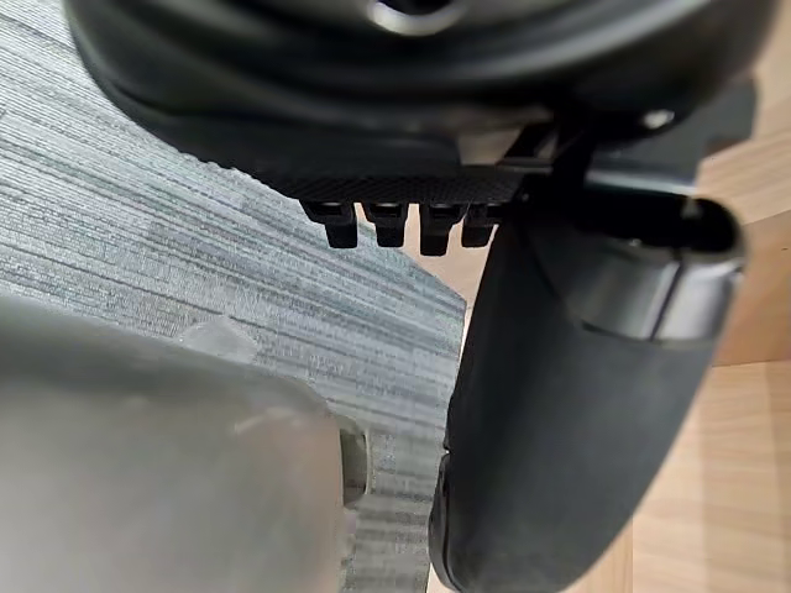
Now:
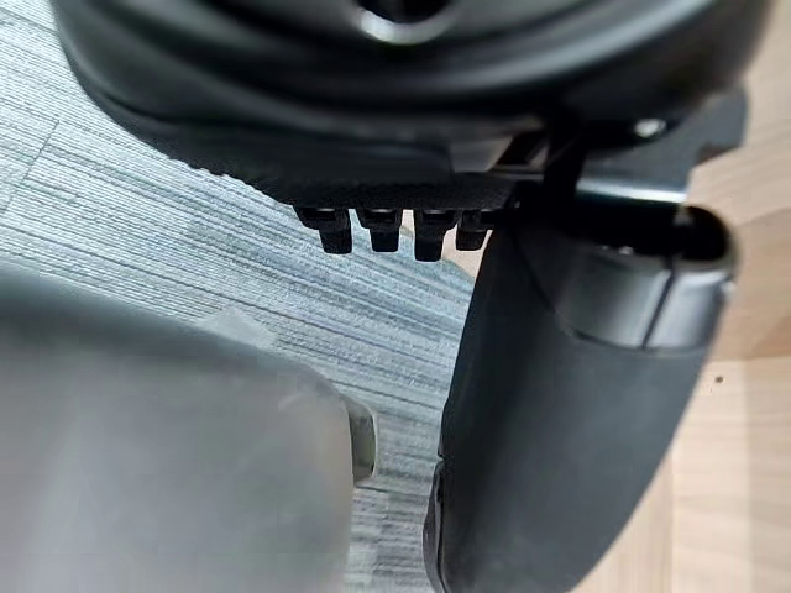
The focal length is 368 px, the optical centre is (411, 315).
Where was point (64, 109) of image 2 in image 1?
[12, 98]
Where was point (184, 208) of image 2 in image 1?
[144, 208]
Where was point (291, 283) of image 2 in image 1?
[259, 290]
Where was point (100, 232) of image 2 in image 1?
[49, 232]
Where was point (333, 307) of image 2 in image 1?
[304, 315]
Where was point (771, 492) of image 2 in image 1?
[724, 497]
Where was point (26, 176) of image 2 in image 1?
out of view
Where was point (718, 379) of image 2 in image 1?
hidden
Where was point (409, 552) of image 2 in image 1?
[379, 568]
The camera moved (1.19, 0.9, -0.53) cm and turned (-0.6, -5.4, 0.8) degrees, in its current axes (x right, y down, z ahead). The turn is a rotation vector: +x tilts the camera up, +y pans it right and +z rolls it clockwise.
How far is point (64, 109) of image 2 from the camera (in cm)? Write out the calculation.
Match in image 1: (12, 98)
Lens distortion: too large to triangulate
Estimated depth: about 43.2 cm
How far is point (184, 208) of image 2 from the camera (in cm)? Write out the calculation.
Match in image 1: (144, 208)
Lens distortion: small
Corrected for the turn = (144, 208) rotated by (0.6, 5.4, -0.8) degrees = (192, 214)
Disparity in x = 192 - 184 = 8 px, too small to triangulate
Estimated depth: about 47.4 cm
